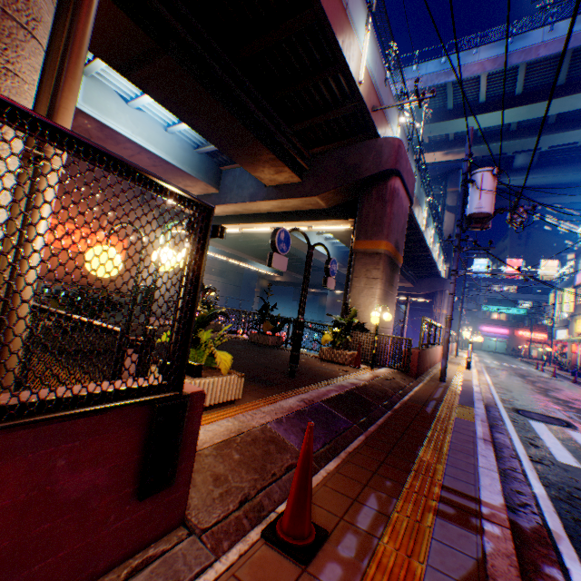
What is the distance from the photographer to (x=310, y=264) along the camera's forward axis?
7.09 m

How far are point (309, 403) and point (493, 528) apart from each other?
2.67m

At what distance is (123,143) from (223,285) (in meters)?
50.7

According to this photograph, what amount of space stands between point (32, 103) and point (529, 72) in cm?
3579

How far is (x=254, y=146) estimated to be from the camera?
37.1ft

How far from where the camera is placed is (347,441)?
411 centimetres

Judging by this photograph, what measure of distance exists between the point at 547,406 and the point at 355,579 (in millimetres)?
12257

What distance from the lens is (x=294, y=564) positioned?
1979mm

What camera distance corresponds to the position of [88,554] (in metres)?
1.58

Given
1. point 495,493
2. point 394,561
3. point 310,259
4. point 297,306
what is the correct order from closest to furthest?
point 394,561 < point 495,493 < point 310,259 < point 297,306

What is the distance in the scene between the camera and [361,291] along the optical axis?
12016mm

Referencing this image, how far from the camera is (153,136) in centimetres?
1302

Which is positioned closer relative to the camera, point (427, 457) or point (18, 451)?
point (18, 451)

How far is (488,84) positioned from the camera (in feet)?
86.7

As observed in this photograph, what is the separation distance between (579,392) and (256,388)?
19.5m

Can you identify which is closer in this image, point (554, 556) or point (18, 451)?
point (18, 451)

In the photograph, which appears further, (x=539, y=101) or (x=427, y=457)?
(x=539, y=101)

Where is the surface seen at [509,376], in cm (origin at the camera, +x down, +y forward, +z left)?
(546, 1850, -1396)

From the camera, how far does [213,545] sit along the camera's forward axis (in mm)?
2006

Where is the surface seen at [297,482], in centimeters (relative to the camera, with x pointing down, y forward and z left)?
(147, 222, -5)

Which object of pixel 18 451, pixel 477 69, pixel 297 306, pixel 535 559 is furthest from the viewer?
pixel 297 306

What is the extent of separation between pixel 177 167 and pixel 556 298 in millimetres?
59146

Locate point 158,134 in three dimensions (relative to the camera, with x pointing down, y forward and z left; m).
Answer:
(-7.07, 13.19, 6.00)
